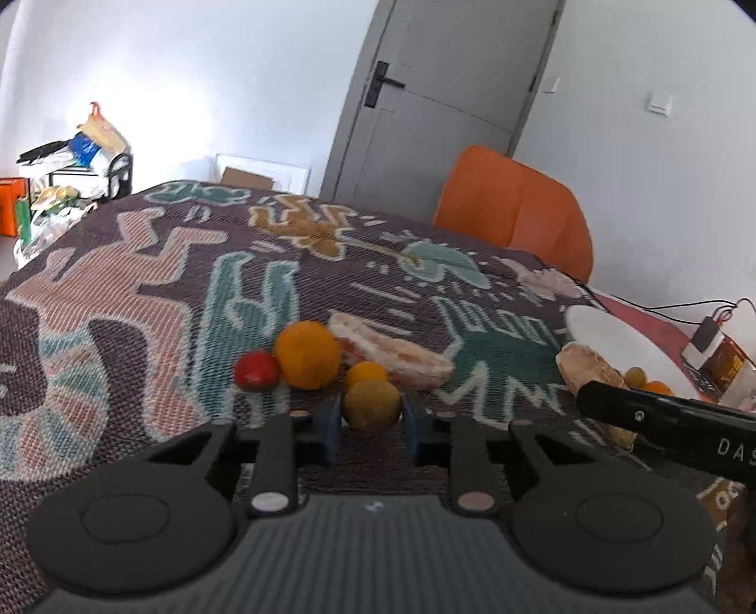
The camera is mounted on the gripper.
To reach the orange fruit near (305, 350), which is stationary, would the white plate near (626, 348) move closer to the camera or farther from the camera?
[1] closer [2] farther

1

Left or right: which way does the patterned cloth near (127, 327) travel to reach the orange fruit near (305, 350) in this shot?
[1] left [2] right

2

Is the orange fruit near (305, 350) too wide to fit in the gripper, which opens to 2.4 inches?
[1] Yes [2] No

2

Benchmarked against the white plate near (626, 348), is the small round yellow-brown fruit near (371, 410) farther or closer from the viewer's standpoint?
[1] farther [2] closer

2

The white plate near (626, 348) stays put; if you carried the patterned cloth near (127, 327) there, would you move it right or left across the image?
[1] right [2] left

1

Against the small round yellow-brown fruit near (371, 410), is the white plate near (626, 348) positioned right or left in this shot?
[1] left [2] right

2

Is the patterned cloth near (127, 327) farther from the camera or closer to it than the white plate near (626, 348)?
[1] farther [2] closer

2

